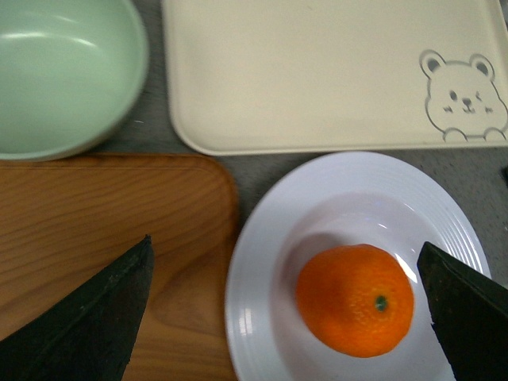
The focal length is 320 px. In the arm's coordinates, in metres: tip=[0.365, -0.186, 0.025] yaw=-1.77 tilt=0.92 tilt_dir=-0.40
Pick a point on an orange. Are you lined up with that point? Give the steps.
Orange: at (354, 298)
Spot straight below the gripper: (217, 287)
Error right in the image ≈ 0.069 m
Error up in the image ≈ -0.009 m
Image right, in the arm's axes = (cos(yaw), sin(yaw)) = (cos(-1.77), sin(-1.77)) = (-0.198, -0.980)
Image up, in the arm's axes = (-sin(yaw), cos(yaw)) = (0.980, -0.198)
Move = error right × image right + error up × image up = 0.069 × (-0.198, -0.980) + (-0.009) × (0.980, -0.198) = (-0.022, -0.066) m
New position = tip + move = (0.365, -0.186) + (-0.022, -0.066) = (0.343, -0.252) m
Length of the move = √((-0.022)² + (-0.066)²) = 0.070 m
Lined up (within 0.02 m)? 0.070 ≥ 0.02, so no
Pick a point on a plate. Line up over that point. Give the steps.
Plate: at (258, 278)
Spot straight below the gripper: (217, 287)
Error right in the image ≈ 0.024 m
Error up in the image ≈ 0.005 m
Image right, in the arm's axes = (cos(yaw), sin(yaw)) = (cos(-1.77), sin(-1.77)) = (-0.198, -0.980)
Image up, in the arm's axes = (-sin(yaw), cos(yaw)) = (0.980, -0.198)
Move = error right × image right + error up × image up = 0.024 × (-0.198, -0.980) + 0.005 × (0.980, -0.198) = (0.000, -0.025) m
New position = tip + move = (0.365, -0.186) + (0.000, -0.025) = (0.365, -0.211) m
Length of the move = √(0.000² + (-0.025)²) = 0.025 m
Lined up before the move (within 0.02 m)? 0.025 ≥ 0.02, so no
